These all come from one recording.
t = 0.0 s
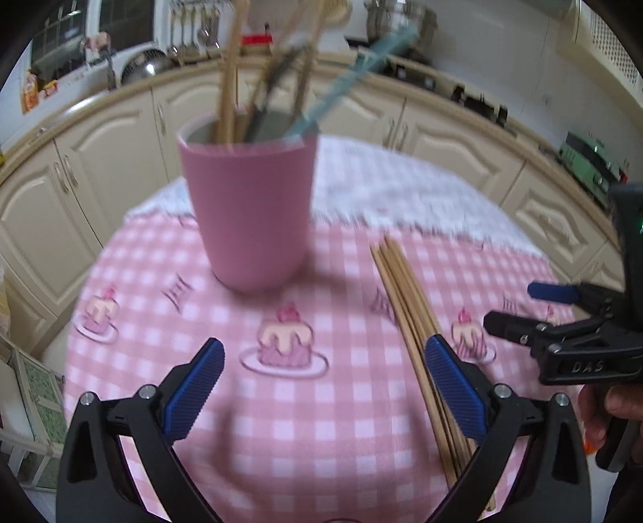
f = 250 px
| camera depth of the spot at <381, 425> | 129 mm |
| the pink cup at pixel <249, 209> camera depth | 119 mm |
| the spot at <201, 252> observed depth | 191 mm |
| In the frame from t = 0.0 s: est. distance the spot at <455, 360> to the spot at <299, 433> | 96 mm |
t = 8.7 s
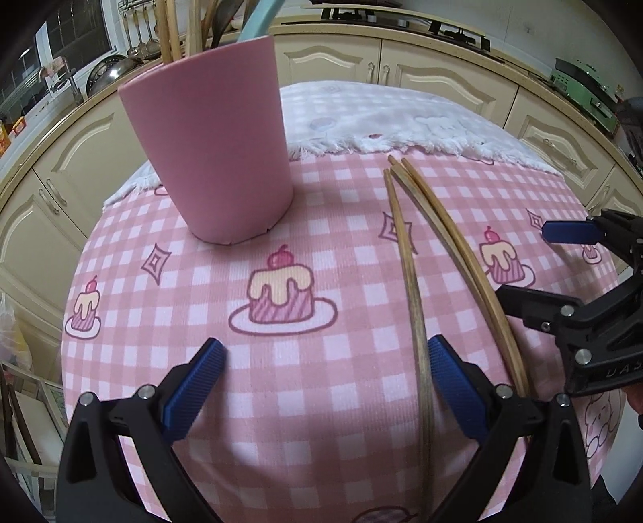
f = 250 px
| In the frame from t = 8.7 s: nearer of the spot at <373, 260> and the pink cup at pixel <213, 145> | The pink cup at pixel <213, 145> |
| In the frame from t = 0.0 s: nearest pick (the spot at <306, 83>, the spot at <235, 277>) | The spot at <306, 83> |
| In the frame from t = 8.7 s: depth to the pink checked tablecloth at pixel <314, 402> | 100 mm |
